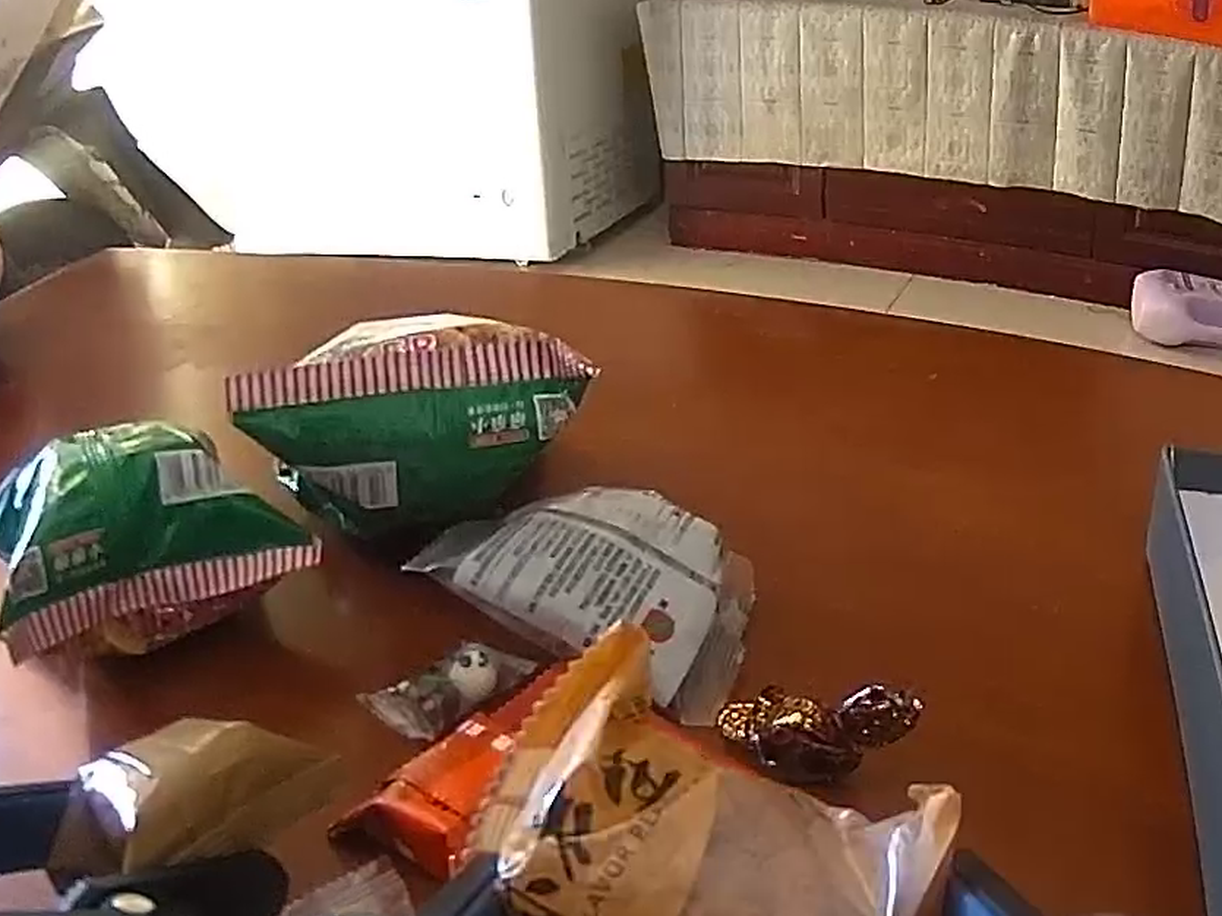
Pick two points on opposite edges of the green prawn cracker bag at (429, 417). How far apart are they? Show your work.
Physical size ≈ 10.4 cm
Opposite edges: (280, 462), (594, 368)
Size in pixels = sqrt((594 - 280)^2 + (462 - 368)^2) = 328 px
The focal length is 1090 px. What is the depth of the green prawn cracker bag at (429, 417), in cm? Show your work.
Depth = focal length * physical size / size in pixels = 1090 * 10.4 / 328 = 34.6 cm
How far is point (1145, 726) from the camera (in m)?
0.30
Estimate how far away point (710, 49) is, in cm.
185.9
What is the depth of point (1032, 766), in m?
0.29
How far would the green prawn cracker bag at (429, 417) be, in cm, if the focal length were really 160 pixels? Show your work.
Depth = focal length * physical size / size in pixels = 160 * 10.4 / 328 = 5.1 cm
